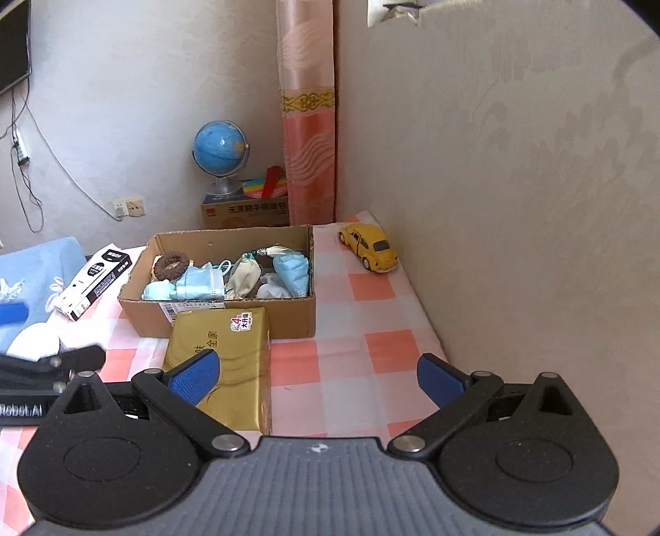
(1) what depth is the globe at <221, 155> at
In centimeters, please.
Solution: 97 cm
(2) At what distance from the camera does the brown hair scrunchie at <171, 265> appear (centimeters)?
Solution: 36 cm
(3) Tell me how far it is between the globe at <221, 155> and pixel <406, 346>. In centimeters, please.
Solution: 94 cm
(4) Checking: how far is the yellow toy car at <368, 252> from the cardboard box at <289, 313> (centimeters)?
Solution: 17 cm
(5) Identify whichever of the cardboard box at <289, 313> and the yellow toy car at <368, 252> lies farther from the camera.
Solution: the yellow toy car
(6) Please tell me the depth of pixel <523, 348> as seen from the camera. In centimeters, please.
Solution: 19 cm
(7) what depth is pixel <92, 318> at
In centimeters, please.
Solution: 37 cm
